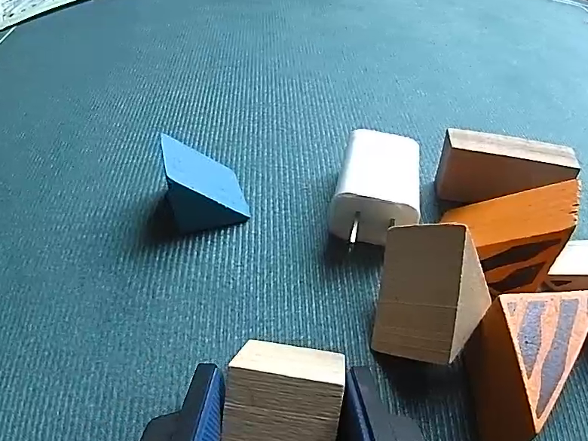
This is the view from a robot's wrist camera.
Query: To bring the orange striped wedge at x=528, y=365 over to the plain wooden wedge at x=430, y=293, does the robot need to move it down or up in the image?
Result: up
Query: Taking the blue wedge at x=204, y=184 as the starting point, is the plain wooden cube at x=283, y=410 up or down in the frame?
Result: down
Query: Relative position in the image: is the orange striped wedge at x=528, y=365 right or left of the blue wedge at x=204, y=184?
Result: right
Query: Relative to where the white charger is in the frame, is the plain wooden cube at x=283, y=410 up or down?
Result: down
